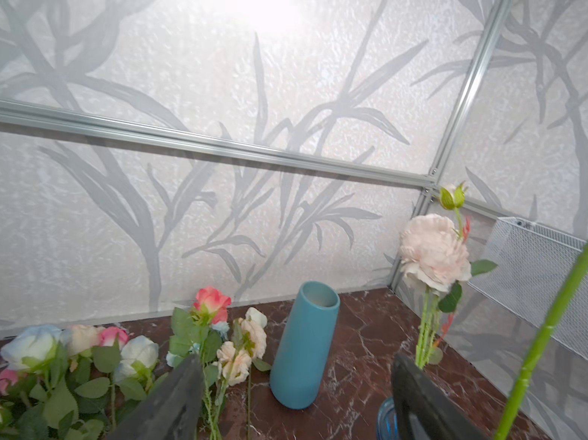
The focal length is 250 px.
> In order to align with the blue vase at x=303, y=349, should the arm translate left or right?
1) right
2) left
1) right
> How far is the blue vase at x=303, y=349 in front of your fingers, counting only the gripper's forward direction?
1) 108 mm
2) 50 mm
3) 23 mm
4) 232 mm
4) 232 mm
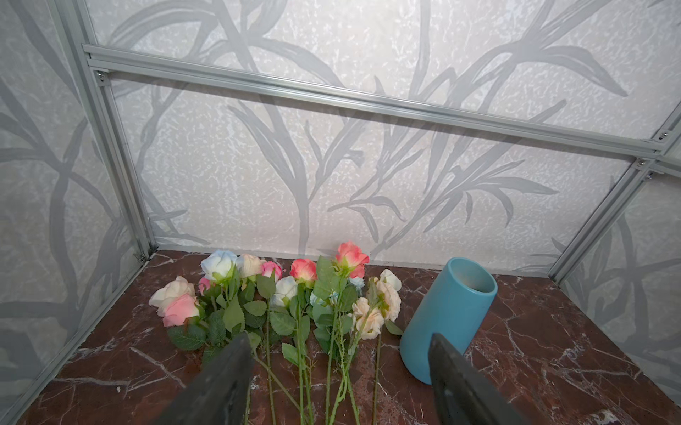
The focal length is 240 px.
> In order to align with the blue vase at x=452, y=309, should the arm translate left or right?
1) left
2) right
2) right
> How far is the blue vase at x=452, y=309 in front of your fingers, counting only the gripper's forward direction?
1) 387 mm
2) 190 mm
2) 190 mm
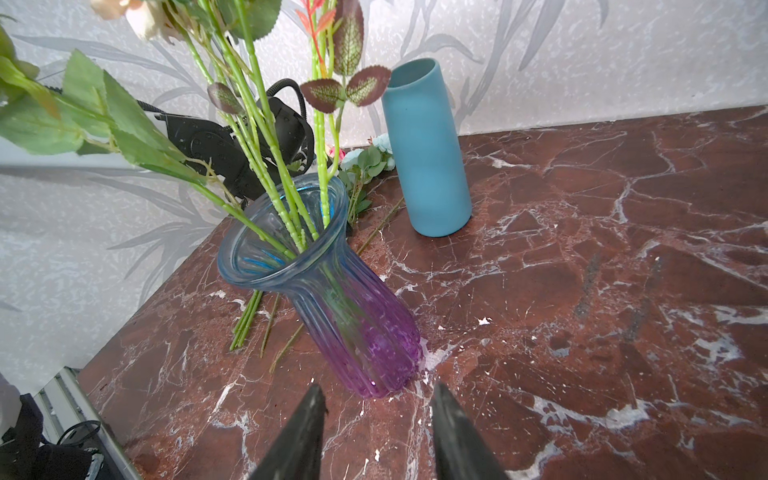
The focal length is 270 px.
> In order to align with the blue cylinder at x=414, y=101, should the arm translate left or right?
1) left
2) right
2) right
> How far is the blue cylinder at x=414, y=101 in front of your fingers, counting only the gripper's forward direction?
1) 265 mm
2) 2036 mm
3) 1032 mm
4) 523 mm
1) 265 mm
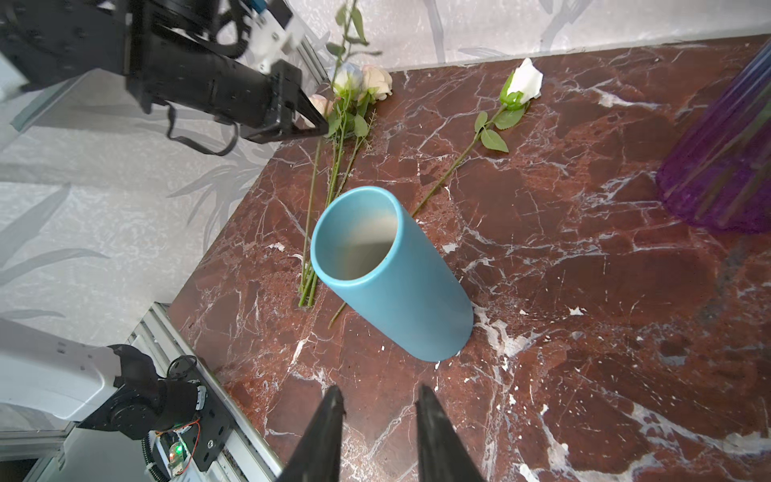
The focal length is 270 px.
> In order to align with the long thin stem at x=459, y=159, should the arm translate left or right?
1) left
2) right
2) right
> How far is the long thin stem at x=459, y=159 in front of your fingers, counting only the gripper's forward direction?
1) 384 mm
2) 118 mm
3) 213 mm
1) 384 mm
